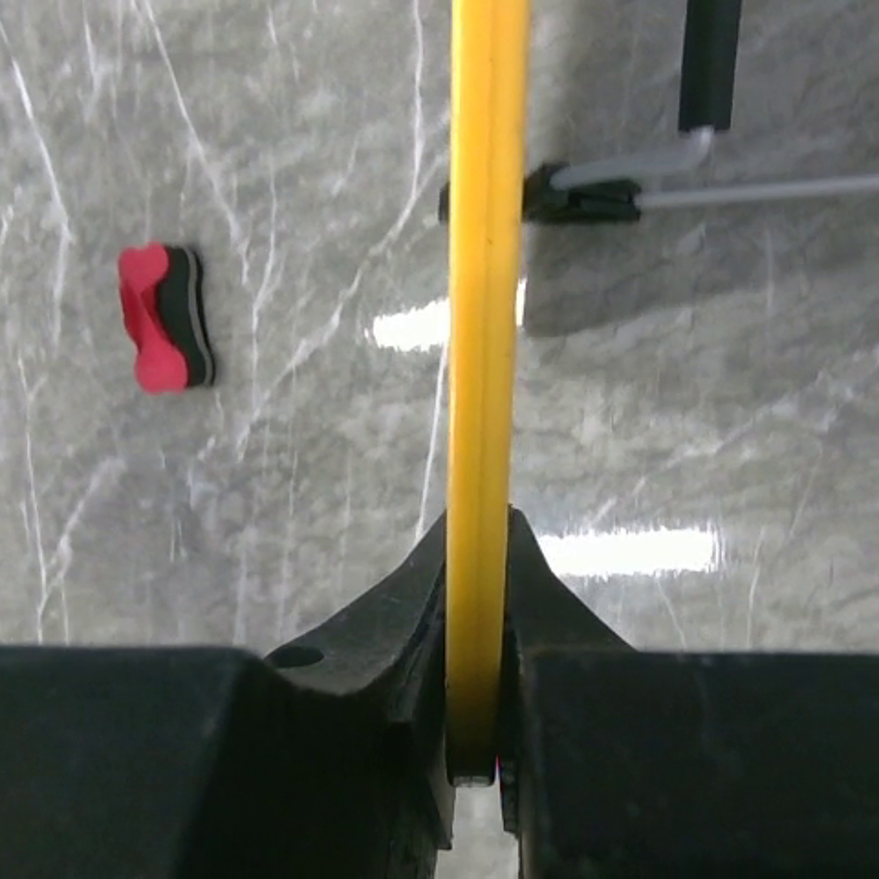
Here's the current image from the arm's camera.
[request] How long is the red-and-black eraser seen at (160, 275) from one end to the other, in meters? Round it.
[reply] 0.07 meters end to end.
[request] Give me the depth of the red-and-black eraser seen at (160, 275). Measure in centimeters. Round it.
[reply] It's about 34 centimeters away.
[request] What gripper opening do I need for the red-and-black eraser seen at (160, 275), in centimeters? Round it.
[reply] It's about 4 centimeters across.
